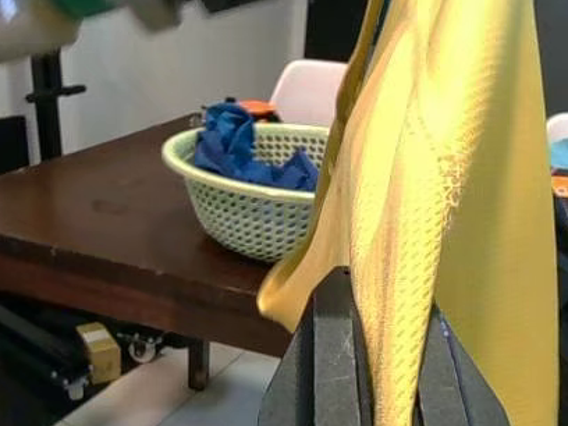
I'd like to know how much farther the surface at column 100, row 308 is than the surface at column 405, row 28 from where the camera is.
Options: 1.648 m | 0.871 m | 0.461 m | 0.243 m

0.461 m

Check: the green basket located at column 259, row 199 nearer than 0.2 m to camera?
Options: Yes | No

No

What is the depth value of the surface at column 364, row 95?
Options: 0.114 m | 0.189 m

0.114 m

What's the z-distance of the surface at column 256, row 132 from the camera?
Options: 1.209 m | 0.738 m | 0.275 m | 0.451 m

0.738 m

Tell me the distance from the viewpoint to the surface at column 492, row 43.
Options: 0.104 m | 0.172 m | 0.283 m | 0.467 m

0.104 m

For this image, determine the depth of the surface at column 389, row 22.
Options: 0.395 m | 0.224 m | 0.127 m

0.127 m

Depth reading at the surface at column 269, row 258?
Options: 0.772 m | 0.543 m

0.543 m

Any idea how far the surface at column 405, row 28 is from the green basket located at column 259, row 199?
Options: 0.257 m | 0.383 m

0.383 m

